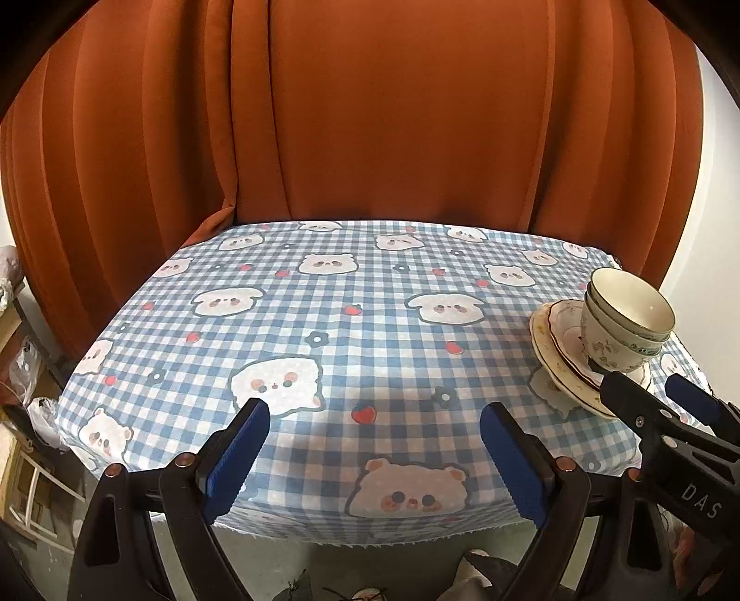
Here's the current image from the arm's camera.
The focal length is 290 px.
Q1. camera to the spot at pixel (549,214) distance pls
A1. Estimated at 61.5 centimeters.

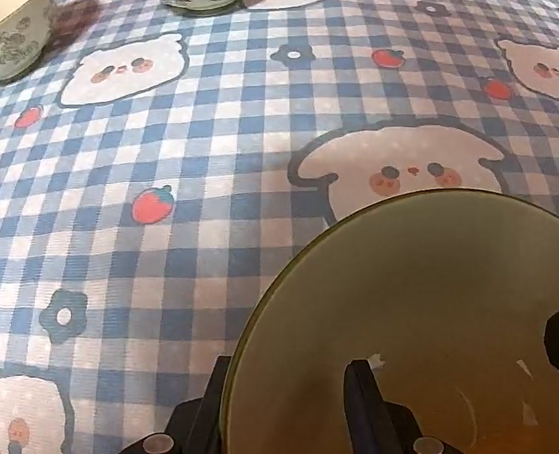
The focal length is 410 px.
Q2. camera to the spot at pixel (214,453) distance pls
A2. Estimated at 7.5 centimeters.

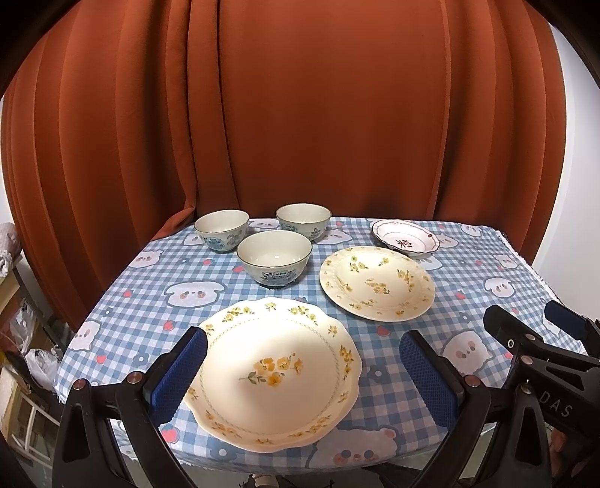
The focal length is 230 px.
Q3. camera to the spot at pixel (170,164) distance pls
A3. Estimated at 56.8 centimeters.

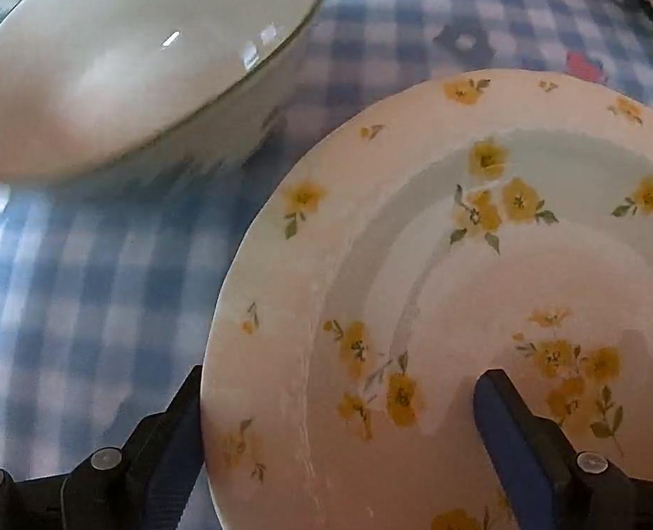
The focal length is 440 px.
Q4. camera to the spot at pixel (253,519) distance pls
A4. Estimated at 8.7 centimeters.

